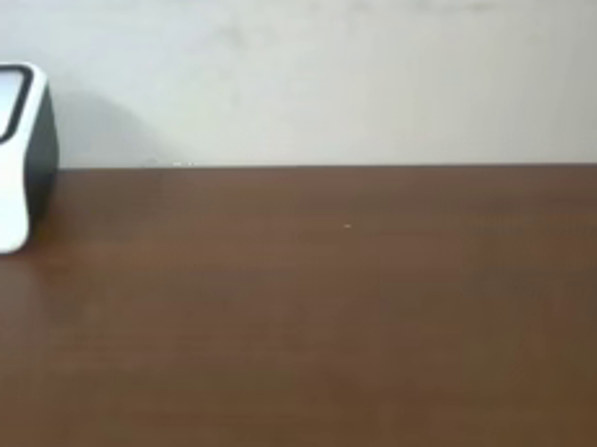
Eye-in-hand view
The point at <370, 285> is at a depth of 18.8 inches.
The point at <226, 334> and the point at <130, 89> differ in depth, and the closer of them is the point at <226, 334>.
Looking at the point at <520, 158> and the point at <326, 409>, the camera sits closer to the point at <326, 409>.
